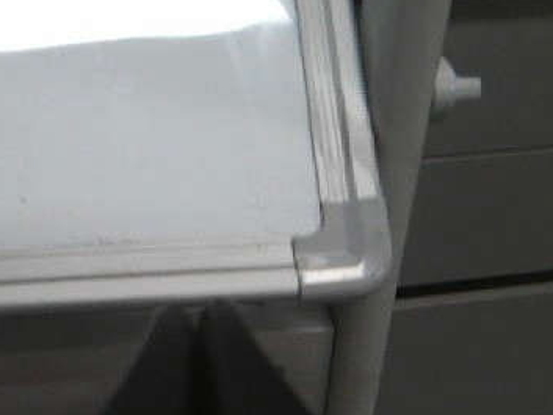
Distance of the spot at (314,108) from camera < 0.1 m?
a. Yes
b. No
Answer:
b.
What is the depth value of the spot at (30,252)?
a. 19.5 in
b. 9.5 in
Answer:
b.
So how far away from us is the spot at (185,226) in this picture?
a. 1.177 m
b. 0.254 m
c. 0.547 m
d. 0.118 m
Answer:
b.
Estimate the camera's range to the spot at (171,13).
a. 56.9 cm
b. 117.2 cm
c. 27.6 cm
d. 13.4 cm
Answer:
c.
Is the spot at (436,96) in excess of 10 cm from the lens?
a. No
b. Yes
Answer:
b.
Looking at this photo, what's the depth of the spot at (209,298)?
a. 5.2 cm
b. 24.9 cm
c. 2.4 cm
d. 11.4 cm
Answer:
b.
